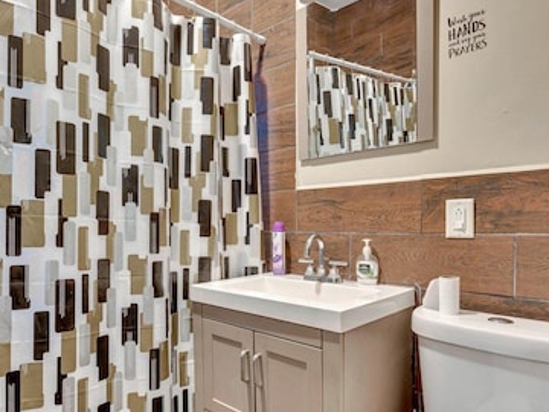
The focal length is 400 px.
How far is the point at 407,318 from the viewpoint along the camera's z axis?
1.41 m

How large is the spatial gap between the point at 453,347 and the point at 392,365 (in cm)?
24

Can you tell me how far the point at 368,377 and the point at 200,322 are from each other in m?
0.58

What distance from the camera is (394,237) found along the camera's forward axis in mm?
1469

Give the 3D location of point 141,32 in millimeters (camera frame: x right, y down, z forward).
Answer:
(-481, -619, 1334)

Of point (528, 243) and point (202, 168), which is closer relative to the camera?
point (528, 243)

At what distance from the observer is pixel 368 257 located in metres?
1.50

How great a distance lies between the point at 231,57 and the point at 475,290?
124 cm

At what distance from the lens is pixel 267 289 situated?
64.8 inches

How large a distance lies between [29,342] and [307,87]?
138cm

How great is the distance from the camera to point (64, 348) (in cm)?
113

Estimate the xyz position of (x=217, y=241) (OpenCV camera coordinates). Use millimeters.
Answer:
(-249, 147, 1620)

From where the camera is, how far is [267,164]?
184 centimetres

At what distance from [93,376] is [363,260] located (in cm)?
101

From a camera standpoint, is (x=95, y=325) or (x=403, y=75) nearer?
(x=95, y=325)

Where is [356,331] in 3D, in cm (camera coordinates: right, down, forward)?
(21, 35, 117)

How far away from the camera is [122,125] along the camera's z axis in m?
1.29

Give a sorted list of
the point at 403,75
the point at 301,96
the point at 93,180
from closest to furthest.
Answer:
the point at 93,180 < the point at 403,75 < the point at 301,96

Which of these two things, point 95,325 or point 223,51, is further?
point 223,51

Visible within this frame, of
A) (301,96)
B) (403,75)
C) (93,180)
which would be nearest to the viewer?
(93,180)

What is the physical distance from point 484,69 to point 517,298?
66 cm

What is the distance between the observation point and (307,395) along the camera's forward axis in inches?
46.4

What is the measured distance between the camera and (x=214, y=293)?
4.49ft
